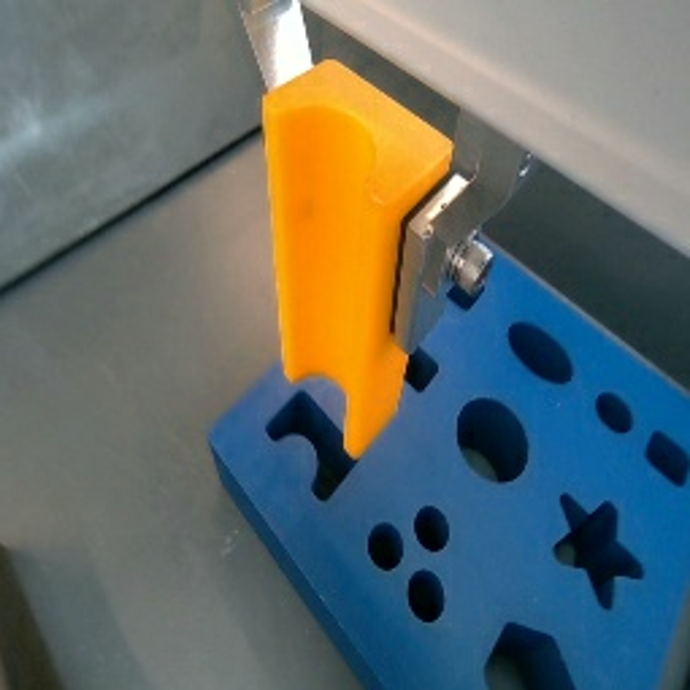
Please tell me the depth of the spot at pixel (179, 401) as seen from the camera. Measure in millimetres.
The camera is 311 millimetres from the spot at pixel (179, 401).

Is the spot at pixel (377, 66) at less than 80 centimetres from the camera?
Yes.

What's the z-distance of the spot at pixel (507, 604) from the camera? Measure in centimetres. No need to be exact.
The camera is 21 centimetres from the spot at pixel (507, 604).

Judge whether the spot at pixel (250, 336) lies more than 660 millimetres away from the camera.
No.

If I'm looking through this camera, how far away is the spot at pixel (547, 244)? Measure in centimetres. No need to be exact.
Close to 38 centimetres.

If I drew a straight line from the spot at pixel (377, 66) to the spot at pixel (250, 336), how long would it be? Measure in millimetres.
About 258 millimetres apart.

